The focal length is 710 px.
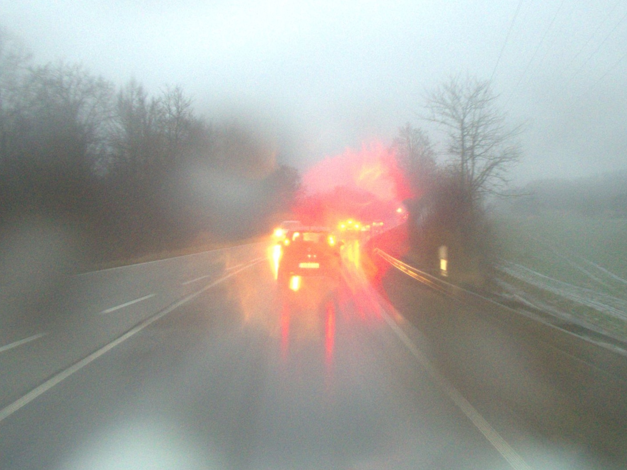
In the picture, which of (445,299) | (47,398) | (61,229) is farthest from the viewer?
(61,229)

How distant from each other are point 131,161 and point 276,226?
748 inches

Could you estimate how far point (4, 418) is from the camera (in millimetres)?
5650

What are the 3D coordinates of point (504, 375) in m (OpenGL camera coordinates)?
(1.93, -1.36, -7.25)

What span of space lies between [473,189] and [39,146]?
18.3 metres

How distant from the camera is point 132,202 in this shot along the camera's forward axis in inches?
1560

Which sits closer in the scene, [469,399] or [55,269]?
[469,399]

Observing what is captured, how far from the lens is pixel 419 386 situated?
6735mm

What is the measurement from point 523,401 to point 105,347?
5.04m

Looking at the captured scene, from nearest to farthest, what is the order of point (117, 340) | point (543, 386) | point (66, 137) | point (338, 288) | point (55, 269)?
point (543, 386)
point (117, 340)
point (338, 288)
point (55, 269)
point (66, 137)

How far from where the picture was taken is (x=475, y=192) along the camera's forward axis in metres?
30.9

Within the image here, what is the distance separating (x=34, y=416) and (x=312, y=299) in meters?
11.6

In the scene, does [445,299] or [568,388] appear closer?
[568,388]

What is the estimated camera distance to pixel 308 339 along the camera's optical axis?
17263 millimetres

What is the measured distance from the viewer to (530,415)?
6146 millimetres

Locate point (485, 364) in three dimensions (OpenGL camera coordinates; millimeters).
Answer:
(1888, -1349, -7848)

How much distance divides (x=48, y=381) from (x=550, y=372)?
201 inches

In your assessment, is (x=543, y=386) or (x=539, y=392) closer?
(x=539, y=392)

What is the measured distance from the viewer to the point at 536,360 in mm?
8418

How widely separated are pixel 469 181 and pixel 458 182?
48 centimetres

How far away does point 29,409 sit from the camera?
600 cm

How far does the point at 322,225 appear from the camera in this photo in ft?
57.6

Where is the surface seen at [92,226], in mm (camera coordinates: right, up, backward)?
(-10020, 357, -32479)
